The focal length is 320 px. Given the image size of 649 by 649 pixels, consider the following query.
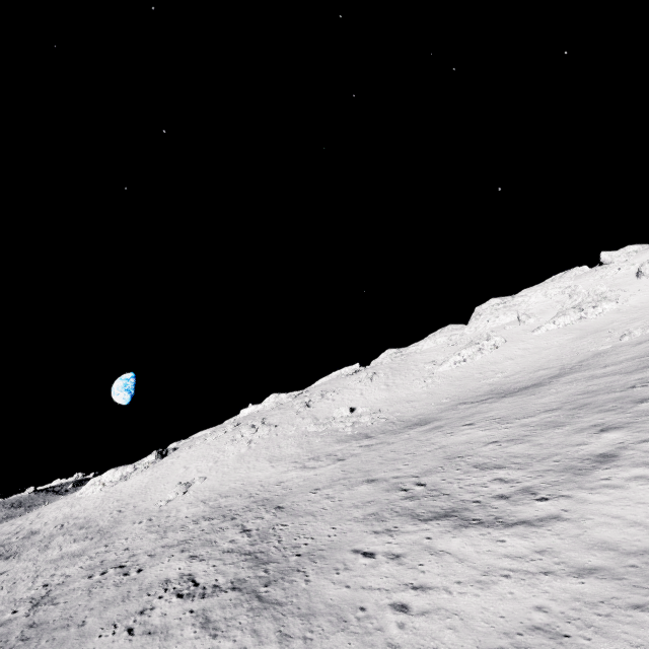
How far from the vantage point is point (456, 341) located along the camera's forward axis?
6219cm

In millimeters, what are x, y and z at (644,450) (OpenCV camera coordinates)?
(14019, 5532, 14219)

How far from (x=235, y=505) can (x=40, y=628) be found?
1268cm

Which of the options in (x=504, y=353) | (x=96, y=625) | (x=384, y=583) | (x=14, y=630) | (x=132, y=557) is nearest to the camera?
(x=384, y=583)

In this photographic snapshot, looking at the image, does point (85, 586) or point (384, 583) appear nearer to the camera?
point (384, 583)

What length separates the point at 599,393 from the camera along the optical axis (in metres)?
22.4

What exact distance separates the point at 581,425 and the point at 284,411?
4127cm

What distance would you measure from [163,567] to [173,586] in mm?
3532

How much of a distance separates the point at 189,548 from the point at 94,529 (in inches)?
835

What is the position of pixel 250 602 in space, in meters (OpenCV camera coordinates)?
(-2.93, 11.11, 12.95)

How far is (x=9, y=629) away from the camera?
16922 millimetres

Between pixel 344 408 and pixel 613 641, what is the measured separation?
124 ft

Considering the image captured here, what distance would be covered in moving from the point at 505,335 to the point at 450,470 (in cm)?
4394

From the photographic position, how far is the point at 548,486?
14508 mm

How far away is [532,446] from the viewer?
60.9 feet

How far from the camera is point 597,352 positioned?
1451 inches

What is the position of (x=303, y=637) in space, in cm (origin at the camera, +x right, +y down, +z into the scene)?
(-67, 1013, 1051)

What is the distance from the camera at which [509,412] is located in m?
26.0

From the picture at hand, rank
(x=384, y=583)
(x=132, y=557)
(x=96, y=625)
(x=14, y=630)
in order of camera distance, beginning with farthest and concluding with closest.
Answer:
1. (x=132, y=557)
2. (x=14, y=630)
3. (x=96, y=625)
4. (x=384, y=583)

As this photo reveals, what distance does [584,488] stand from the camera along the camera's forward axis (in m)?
13.5

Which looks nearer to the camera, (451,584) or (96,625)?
(451,584)

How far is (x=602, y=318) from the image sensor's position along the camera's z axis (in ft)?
150

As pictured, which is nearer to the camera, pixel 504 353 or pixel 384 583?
pixel 384 583
